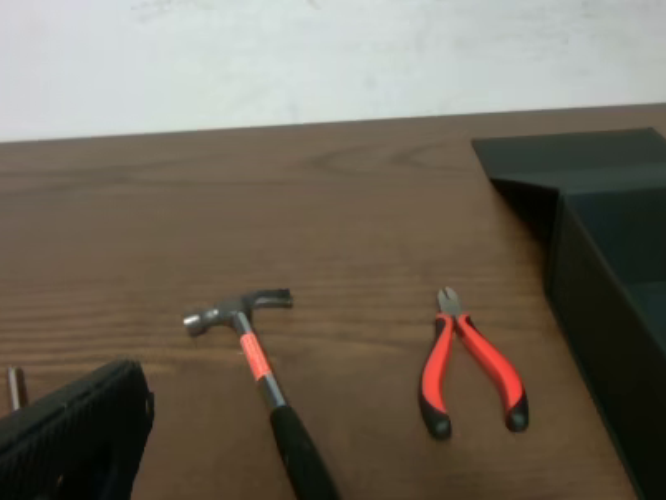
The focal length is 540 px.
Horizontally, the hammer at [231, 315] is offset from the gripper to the left.
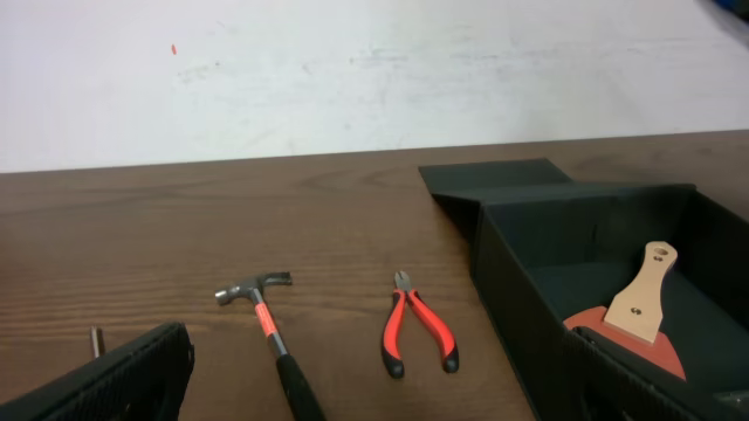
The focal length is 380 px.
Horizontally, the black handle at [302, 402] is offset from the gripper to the left.
